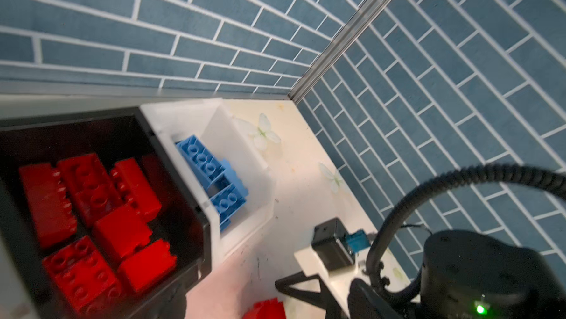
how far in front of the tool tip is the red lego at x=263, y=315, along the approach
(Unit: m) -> approx. 0.083 m
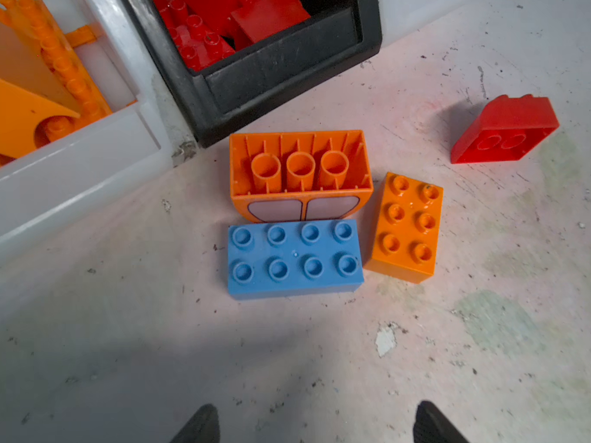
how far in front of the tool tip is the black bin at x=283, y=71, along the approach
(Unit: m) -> approx. 0.110 m
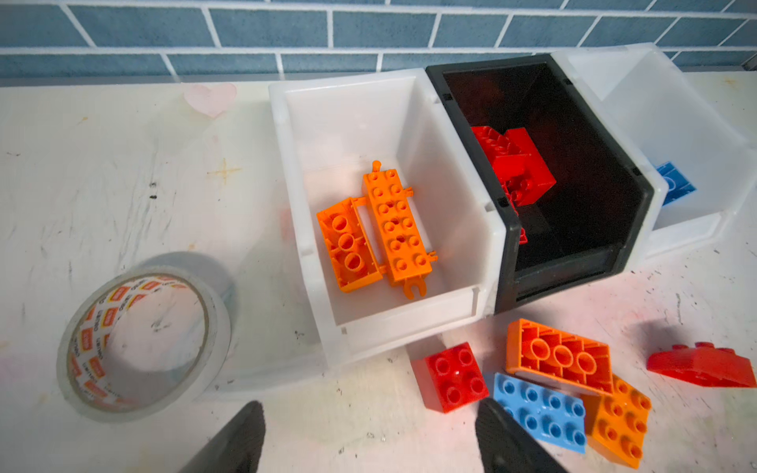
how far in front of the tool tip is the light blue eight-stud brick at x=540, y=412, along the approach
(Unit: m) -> approx. 0.052 m
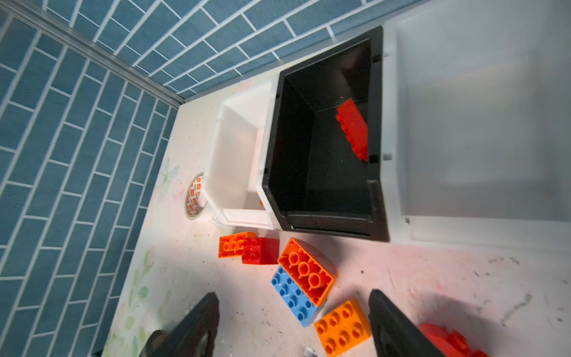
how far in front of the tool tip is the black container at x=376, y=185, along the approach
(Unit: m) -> approx. 0.077 m
